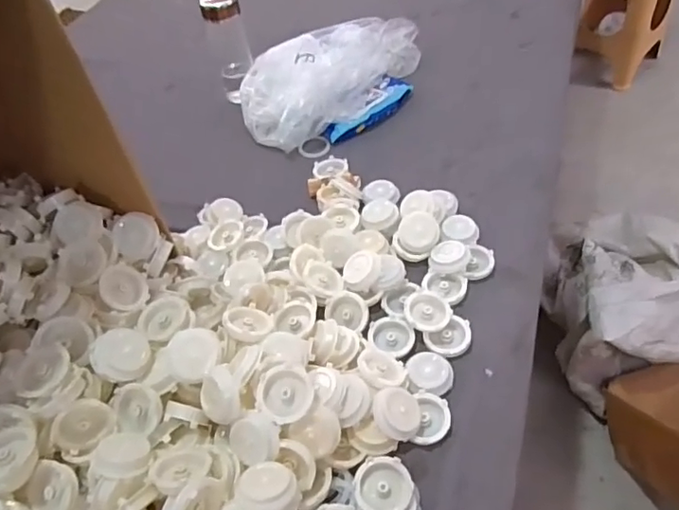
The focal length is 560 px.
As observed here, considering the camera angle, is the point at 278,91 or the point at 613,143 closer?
the point at 278,91

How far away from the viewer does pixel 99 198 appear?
74.1 centimetres

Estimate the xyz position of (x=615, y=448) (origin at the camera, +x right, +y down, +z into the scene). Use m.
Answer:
(0.644, 0.452, 1.279)

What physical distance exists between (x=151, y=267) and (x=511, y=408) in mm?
465

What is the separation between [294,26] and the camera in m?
1.36

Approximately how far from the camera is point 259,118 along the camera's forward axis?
102.7cm

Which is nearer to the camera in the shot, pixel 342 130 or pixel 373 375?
pixel 373 375

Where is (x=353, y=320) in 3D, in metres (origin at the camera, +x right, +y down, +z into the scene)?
(0.019, 0.087, 0.735)

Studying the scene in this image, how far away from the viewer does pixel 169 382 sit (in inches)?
24.28

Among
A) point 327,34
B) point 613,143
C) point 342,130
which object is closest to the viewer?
point 342,130

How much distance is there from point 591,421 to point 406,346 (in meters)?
0.85

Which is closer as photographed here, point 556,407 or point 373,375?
point 373,375

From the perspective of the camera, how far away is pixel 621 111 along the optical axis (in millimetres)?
2103

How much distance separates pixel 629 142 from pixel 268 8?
1.48 m

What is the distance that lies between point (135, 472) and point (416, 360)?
0.33 metres

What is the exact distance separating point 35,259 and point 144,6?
2.971 feet

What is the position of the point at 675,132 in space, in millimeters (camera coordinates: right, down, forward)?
(1347, -491, 2177)

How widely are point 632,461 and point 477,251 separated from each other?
31.28 inches

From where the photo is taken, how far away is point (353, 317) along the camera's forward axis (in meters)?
0.74

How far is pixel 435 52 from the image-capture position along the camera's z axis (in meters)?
1.19

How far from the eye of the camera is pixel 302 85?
3.301 ft

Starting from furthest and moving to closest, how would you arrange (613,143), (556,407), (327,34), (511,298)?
(613,143)
(556,407)
(327,34)
(511,298)

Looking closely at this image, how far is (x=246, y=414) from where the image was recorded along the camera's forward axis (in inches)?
22.58
